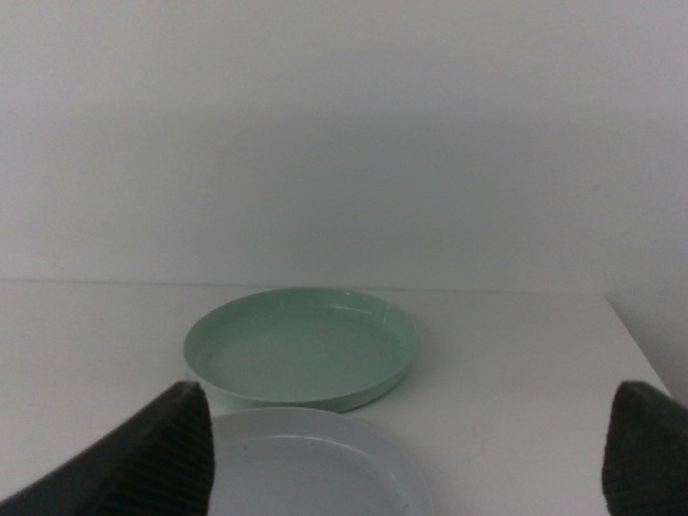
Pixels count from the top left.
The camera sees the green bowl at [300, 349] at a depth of 546 mm.
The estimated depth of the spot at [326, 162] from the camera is 618 mm.
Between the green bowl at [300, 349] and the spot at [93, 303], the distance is 206 mm.
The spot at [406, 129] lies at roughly 603 mm from the camera.
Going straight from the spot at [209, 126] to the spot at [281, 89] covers 76 mm.
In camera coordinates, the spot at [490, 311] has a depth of 621 mm.
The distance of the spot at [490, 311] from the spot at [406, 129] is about 192 mm.
